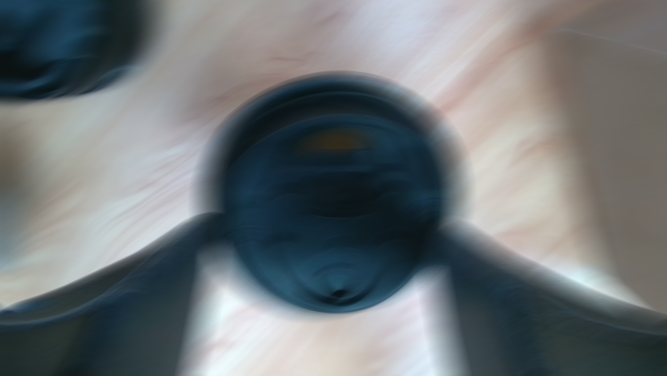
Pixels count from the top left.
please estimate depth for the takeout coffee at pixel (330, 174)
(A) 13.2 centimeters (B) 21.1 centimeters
A

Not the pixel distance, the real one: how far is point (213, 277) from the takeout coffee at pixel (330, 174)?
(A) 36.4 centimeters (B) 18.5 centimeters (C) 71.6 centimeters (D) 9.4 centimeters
B

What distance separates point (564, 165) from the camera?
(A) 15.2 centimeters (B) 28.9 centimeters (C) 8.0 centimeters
B

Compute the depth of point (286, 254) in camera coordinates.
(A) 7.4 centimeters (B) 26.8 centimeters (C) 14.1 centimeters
C

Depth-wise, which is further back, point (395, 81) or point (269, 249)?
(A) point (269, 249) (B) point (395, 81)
B

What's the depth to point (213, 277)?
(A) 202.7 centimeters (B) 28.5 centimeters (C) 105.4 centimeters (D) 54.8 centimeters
B

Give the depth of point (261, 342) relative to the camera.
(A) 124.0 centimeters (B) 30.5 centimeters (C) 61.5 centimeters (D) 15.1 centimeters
B

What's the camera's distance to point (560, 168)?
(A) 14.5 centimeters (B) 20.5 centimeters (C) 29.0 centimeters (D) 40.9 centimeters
C

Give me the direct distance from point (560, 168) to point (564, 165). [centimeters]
0.4 centimeters

